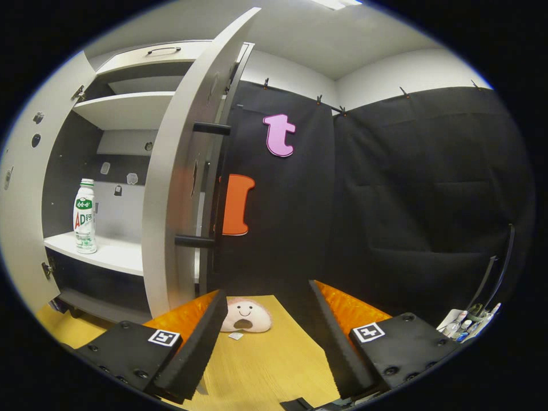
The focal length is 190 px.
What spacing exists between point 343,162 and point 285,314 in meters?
1.08

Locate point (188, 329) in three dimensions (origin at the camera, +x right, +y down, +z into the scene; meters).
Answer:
(-0.048, 0.081, 0.072)

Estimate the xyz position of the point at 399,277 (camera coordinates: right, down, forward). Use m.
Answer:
(0.682, 0.428, 0.731)

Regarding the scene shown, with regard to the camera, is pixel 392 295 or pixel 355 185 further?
pixel 355 185

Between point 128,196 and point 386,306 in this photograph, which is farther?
point 386,306

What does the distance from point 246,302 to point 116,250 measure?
1.762 feet

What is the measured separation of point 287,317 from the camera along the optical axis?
745 millimetres

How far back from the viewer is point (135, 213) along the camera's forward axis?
0.56 metres

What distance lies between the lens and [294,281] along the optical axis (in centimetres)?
101.4

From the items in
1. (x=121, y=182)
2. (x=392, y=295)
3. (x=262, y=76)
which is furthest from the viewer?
(x=262, y=76)

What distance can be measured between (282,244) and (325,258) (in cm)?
34.0

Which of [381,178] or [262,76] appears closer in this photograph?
[381,178]

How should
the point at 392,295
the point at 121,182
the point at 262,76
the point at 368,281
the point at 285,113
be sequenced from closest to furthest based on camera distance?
1. the point at 121,182
2. the point at 392,295
3. the point at 368,281
4. the point at 285,113
5. the point at 262,76

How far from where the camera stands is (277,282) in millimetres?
974

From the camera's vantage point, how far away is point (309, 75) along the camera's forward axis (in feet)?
6.05

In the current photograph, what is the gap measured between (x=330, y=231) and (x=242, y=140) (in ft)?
2.66

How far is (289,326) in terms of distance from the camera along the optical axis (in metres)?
0.67

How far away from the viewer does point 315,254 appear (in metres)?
1.05

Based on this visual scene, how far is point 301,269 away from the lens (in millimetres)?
1024

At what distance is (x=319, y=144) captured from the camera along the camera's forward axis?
1.08 meters

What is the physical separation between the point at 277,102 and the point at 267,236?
3.049 feet

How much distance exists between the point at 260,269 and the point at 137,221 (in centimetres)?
67.1

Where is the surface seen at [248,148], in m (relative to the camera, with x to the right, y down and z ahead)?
(-0.128, -0.337, 0.891)
